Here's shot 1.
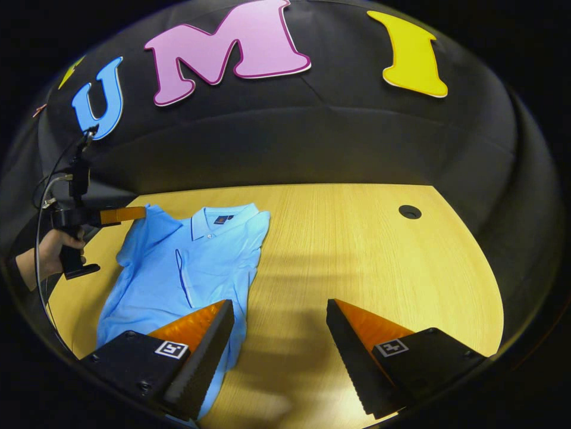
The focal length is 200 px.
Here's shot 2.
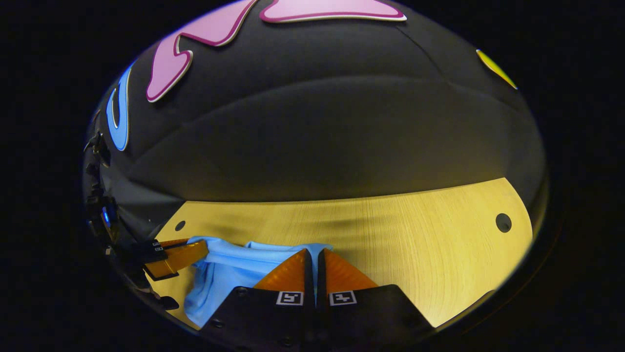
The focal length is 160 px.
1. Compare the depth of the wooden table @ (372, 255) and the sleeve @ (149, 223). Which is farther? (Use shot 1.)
sleeve
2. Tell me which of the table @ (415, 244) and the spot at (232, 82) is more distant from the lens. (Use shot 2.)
table @ (415, 244)
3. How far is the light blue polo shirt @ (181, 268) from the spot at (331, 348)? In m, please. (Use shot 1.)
0.290
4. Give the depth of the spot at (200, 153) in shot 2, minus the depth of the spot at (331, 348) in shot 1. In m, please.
0.045
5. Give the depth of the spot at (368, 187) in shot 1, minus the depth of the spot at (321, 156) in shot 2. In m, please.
0.244
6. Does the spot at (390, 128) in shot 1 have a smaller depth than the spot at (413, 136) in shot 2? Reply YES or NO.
NO
